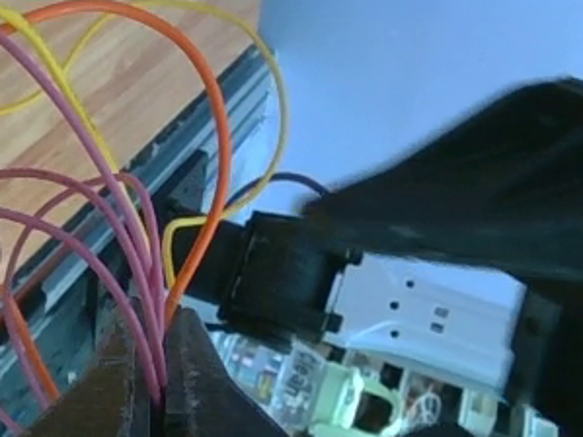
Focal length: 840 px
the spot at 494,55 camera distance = 32.3 inches
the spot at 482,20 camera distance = 31.8 inches
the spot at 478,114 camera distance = 8.8 inches
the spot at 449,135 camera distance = 8.6 inches
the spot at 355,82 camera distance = 34.1 inches
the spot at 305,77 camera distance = 34.6 inches
